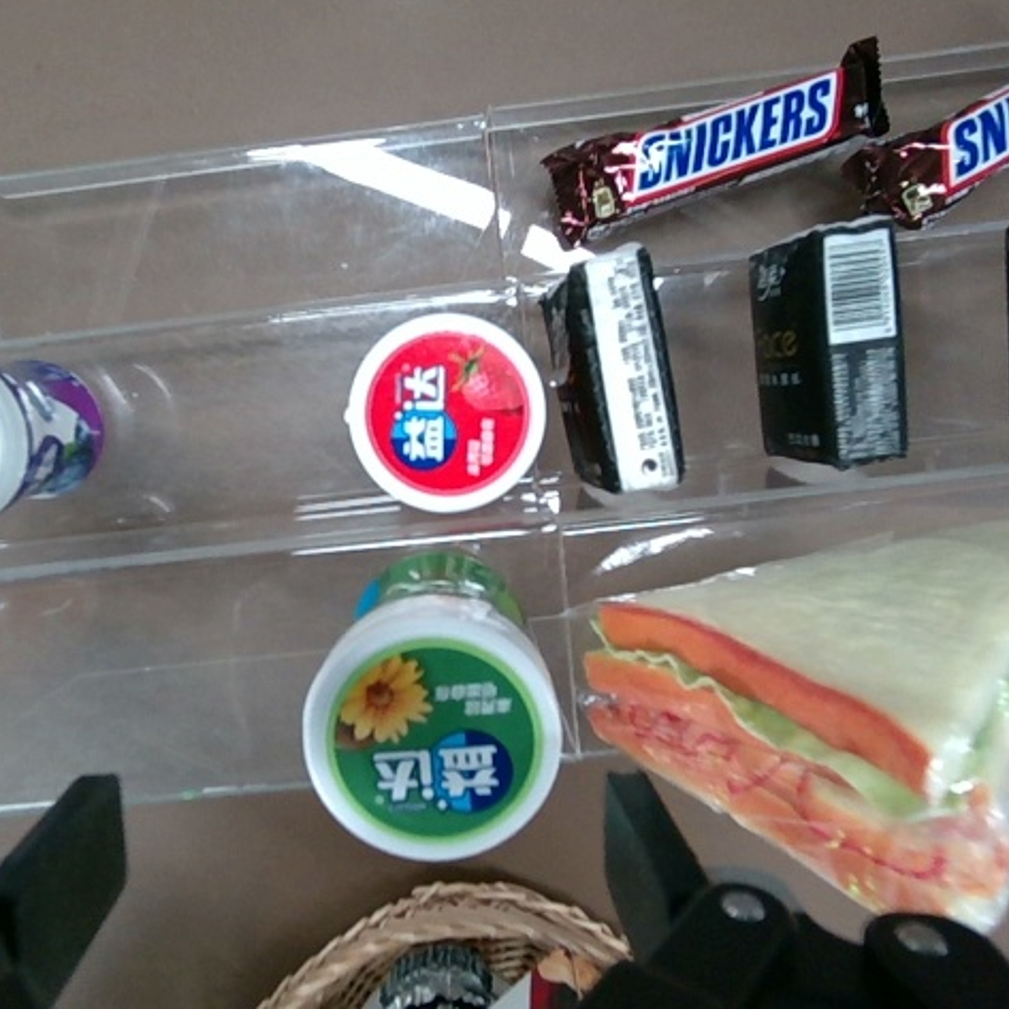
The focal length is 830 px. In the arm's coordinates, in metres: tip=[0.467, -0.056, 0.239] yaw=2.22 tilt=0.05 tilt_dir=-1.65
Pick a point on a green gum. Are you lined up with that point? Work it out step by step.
Green gum: pixel (431, 726)
Spot straight below the gripper: (380, 741)
Gap right in the picture ≈ 0.011 m
Gap up in the picture ≈ 0.003 m
Picture right, in the arm's axes = (cos(yaw), sin(yaw)) = (cos(2.22), sin(2.22)) = (-0.605, 0.797)
Picture up, in the arm's axes = (-sin(yaw), cos(yaw)) = (-0.797, -0.605)
Move = gap right · picture right + gap up · picture up = 0.011 · (-0.605, 0.797) + 0.003 · (-0.797, -0.605) = (-0.009, 0.007) m
New position = tip + move = (0.467, -0.056) + (-0.009, 0.007) = (0.458, -0.049) m
Length of the move = √((-0.009)² + 0.007²) = 0.011 m
Lined up (within 0.02 m)? 0.011 < 0.02, so yes
